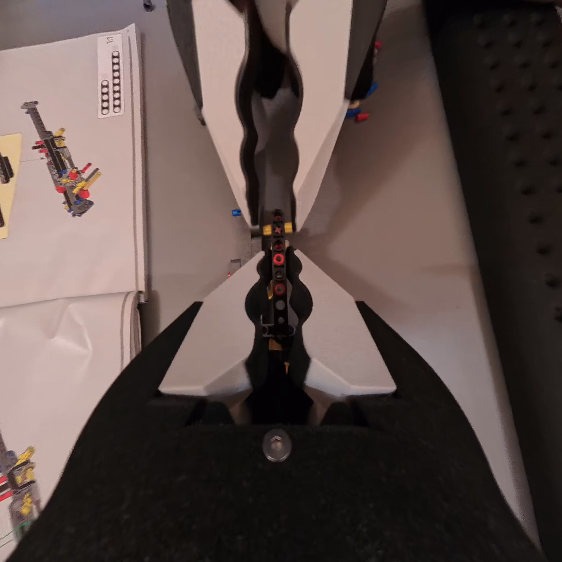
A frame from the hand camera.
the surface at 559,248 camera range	0.153 m
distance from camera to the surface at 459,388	0.157 m
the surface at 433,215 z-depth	0.183 m
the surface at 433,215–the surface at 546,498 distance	0.184 m
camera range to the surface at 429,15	0.216 m
